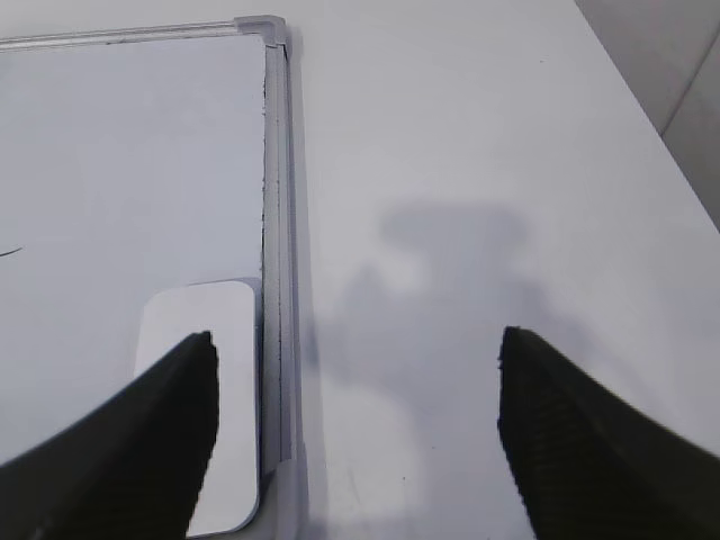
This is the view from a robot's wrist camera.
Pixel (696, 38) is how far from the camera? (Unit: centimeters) approx. 63.0 cm
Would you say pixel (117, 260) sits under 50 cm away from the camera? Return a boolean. true
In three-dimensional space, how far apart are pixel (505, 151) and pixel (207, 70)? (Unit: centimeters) approx. 25.8 cm
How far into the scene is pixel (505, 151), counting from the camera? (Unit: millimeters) approx. 416 mm
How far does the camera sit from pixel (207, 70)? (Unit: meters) approx. 0.472 m
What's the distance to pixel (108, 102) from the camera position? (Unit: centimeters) approx. 44.8 cm
